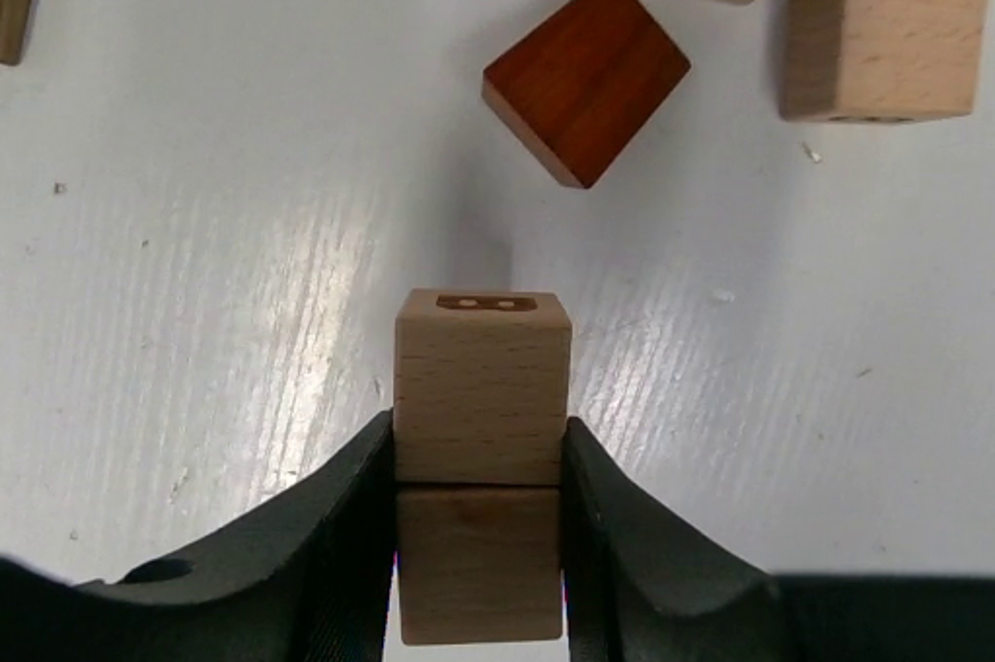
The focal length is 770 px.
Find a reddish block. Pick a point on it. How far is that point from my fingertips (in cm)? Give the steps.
Where the fingertips would meet: pixel (480, 428), depth ≈ 14.9 cm
Reddish block: pixel (587, 76), depth ≈ 15.7 cm
Forward = object depth - fingertip depth = 15.7 - 14.9 = 0.8 cm
Right of the fingertips ≈ 2.2 cm
Down from the fingertips ≈ -7.2 cm
Straight-line distance = √(forward² + right² + down²) = √(0.8² + 2.2² + (-7.2)²) = 7.6 cm
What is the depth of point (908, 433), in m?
0.20
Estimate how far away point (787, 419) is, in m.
0.20
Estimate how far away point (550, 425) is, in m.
0.13
